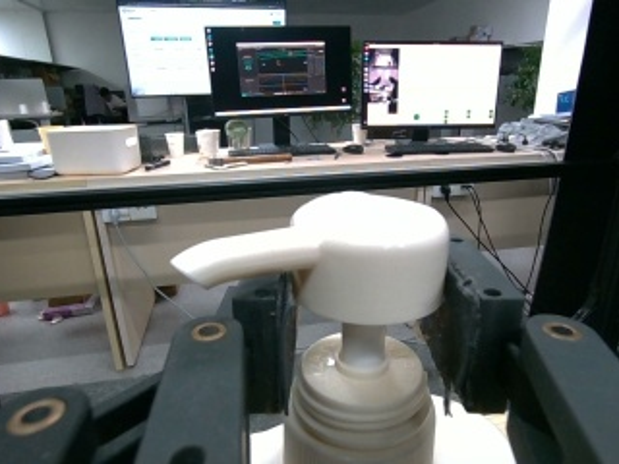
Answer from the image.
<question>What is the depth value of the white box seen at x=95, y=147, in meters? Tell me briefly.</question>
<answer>About 1.39 meters from the camera.</answer>
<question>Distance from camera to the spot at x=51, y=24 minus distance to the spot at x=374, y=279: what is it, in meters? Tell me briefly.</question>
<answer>Approximately 4.68 meters.</answer>
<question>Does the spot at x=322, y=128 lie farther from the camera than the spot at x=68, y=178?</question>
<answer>yes</answer>
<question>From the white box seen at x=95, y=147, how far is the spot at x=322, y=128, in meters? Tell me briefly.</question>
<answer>About 1.48 meters.</answer>
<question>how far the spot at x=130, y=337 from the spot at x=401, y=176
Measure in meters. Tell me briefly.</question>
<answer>I'd say 1.24 meters.</answer>
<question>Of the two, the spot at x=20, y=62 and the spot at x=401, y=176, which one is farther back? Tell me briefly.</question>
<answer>I'd go with the spot at x=20, y=62.</answer>
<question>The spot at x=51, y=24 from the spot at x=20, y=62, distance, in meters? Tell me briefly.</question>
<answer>I get 0.55 meters.</answer>
